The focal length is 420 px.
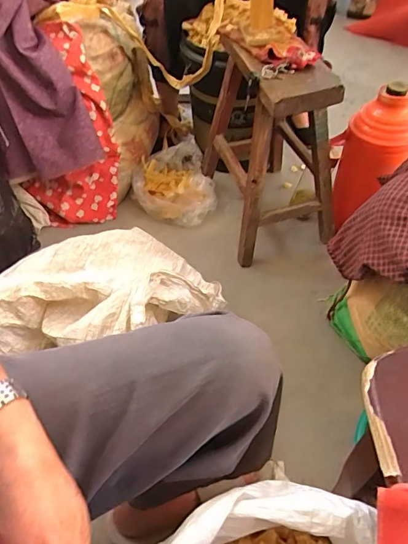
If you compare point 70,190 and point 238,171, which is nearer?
point 238,171

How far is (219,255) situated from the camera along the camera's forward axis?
1.091 meters

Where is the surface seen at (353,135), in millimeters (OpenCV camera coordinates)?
(340, -311, 960)

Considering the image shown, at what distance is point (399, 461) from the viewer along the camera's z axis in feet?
1.105

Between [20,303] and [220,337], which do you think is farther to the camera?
[20,303]

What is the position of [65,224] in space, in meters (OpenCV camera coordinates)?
(-0.390, -0.134, 1.188)

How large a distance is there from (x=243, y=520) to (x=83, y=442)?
166mm

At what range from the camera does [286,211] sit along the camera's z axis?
3.297 ft

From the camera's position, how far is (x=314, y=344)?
0.902 meters

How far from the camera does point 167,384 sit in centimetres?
36.5

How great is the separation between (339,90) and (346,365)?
52.3cm

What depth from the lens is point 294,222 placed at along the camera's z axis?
3.939 feet

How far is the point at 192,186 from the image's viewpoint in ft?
3.777

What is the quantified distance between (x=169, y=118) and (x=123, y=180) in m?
0.278

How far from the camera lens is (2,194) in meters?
0.975

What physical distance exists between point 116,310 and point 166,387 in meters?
0.258

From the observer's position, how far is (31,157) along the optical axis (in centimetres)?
108.0

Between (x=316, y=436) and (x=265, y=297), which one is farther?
(x=265, y=297)

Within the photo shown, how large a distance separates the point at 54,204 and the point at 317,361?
0.815 m

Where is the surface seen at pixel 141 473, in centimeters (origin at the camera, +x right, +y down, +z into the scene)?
(-5.8, 18.6, 39.0)

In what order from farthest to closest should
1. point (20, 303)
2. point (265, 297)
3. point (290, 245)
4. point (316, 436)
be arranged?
point (290, 245), point (265, 297), point (316, 436), point (20, 303)

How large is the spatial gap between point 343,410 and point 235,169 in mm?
611

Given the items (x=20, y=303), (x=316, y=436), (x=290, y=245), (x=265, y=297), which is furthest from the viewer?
(x=290, y=245)
